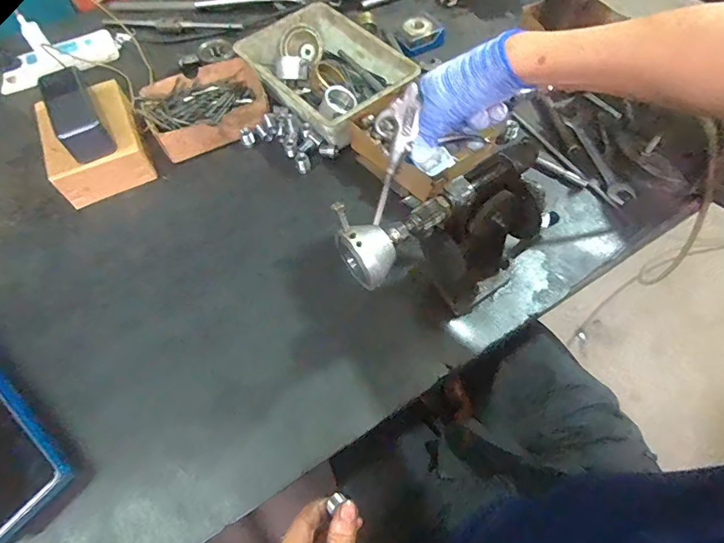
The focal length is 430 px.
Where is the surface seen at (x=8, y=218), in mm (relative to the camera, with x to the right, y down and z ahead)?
(-485, -72, 584)

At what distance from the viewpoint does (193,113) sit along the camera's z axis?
2.112 feet

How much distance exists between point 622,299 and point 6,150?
1328mm

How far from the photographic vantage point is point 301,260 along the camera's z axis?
511 millimetres

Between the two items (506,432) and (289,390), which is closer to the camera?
(289,390)

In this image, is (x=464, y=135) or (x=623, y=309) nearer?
(x=464, y=135)

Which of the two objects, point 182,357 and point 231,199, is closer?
point 182,357

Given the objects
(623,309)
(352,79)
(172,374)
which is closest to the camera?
(172,374)

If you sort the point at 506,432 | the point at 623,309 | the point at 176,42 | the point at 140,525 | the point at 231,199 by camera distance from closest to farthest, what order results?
the point at 140,525 → the point at 506,432 → the point at 231,199 → the point at 176,42 → the point at 623,309

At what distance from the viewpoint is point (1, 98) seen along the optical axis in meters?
0.705

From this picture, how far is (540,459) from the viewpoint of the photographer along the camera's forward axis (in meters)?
0.503

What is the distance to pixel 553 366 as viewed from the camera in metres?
0.555

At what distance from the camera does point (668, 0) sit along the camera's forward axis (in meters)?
1.986

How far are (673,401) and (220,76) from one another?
3.865 ft

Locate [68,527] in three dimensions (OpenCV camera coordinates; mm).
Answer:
(-267, 233, 385)

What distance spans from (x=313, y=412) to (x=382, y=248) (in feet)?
0.726

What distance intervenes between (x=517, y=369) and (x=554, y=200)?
9.01 inches

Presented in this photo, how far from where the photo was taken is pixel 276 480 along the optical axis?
0.414 metres

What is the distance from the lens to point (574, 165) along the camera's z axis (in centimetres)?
59.5

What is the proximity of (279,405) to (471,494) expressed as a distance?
246 millimetres

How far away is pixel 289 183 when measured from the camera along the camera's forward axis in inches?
23.75

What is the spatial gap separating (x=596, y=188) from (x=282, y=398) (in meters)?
0.483

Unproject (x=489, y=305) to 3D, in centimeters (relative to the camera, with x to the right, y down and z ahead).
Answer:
(14.6, 3.9, 49.3)
